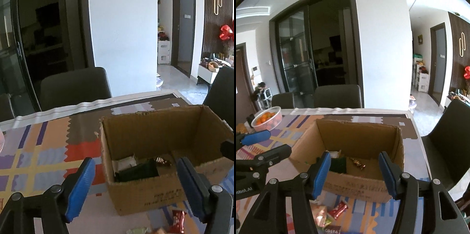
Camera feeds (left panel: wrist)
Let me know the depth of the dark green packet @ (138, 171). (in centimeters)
Around 29.8 centimeters.
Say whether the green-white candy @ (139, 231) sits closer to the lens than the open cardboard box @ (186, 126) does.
Yes.
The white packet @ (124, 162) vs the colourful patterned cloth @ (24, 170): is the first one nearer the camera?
Yes.
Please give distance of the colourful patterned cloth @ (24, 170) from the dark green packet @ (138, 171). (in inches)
It comes to 13.8 inches.
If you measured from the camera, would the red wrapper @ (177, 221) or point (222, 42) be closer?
The red wrapper @ (177, 221).
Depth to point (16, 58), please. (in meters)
Approximately 1.219 meters.
